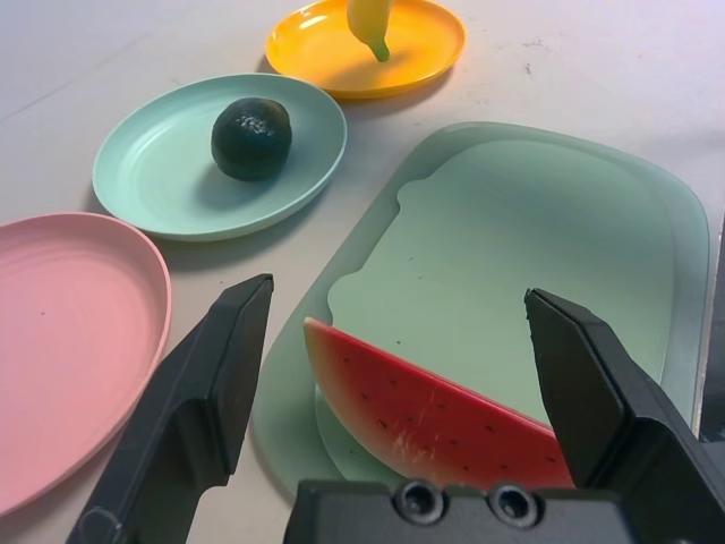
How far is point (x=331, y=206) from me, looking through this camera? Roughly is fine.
Around 31 centimeters.

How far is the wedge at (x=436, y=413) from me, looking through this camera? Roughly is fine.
Around 16 centimeters.

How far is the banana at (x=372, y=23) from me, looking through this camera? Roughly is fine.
Around 38 centimeters.

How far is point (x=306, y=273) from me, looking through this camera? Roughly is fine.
Around 28 centimeters.

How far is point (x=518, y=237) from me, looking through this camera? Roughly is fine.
Around 29 centimeters.

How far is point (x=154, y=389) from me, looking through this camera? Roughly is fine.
Around 8 centimeters.

